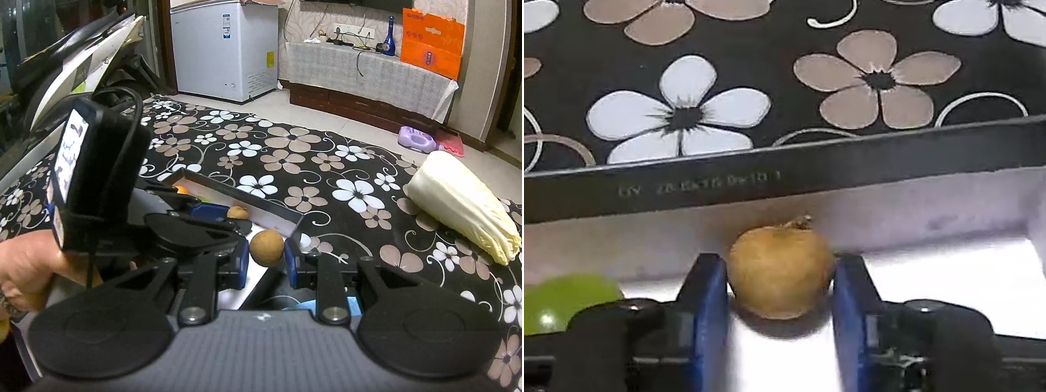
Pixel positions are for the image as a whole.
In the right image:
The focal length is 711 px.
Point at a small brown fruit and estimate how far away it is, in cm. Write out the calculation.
Pixel: (782, 269)
Edges: (771, 224), (793, 322)
Span in the image = sqrt((793 - 771)**2 + (322 - 224)**2) = 100 px
True span ~ 2.4 cm
Distance from the camera = focal length * true span / span in the image = 711 * 2.4 / 100 = 17.1 cm
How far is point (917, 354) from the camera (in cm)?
10.4
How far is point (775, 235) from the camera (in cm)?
16.2
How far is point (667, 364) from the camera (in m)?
0.10
